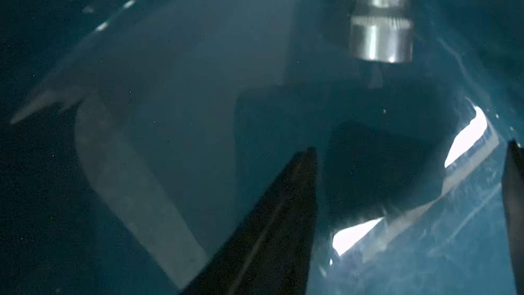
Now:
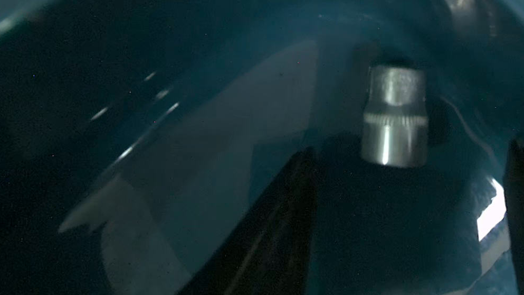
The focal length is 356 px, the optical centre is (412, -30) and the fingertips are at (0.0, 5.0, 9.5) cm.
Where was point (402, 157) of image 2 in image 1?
[388, 54]
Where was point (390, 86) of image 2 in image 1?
out of view
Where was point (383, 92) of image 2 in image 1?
out of view
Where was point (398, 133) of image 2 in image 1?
[385, 33]
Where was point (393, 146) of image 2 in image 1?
[379, 45]
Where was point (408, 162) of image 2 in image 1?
[394, 58]
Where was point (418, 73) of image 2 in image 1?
out of view
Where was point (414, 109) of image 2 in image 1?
[401, 12]
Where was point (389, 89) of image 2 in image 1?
out of view
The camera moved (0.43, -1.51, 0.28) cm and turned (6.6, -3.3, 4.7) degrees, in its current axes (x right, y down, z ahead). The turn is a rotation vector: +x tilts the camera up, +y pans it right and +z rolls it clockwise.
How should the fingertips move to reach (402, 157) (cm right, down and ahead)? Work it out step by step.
In image 1: (388, 54)
Lens distortion: small, but non-square pixels can throw off triangulation
Depth ≈ 9.5 cm
Right of the camera ≈ -0.3 cm
Down from the camera ≈ 4.6 cm
From the fingertips = (right, down, depth) - fingertips = (-0.3, 4.6, 9.5) - (0.0, 5.0, 9.5) = (-0.3, -0.4, 0.0) cm
Between the fingers? yes
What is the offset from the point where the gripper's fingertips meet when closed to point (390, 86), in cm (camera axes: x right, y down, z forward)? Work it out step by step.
In image 1: out of view, so can't triangulate
Depth ≈ 9.9 cm
Right of the camera ≈ -0.6 cm
Down from the camera ≈ 3.0 cm
From the fingertips = (right, down, depth) - fingertips = (-0.6, 3.0, 9.9) - (0.0, 5.0, 9.5) = (-0.6, -2.0, 0.4) cm
Between the fingers? maybe
